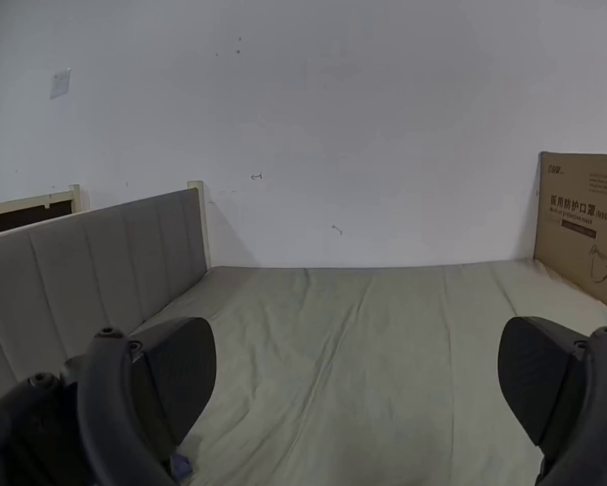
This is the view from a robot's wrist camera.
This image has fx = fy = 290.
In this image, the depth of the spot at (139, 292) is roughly 81.2 centimeters.
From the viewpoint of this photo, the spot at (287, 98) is 106.6 centimeters away.
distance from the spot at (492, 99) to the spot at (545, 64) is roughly 36.1 centimeters
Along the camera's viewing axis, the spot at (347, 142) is 107.9 centimeters out.
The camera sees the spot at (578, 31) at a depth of 67.5 centimeters.
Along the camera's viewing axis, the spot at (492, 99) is 91.4 centimeters out.
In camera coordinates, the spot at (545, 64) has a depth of 79.6 centimeters.
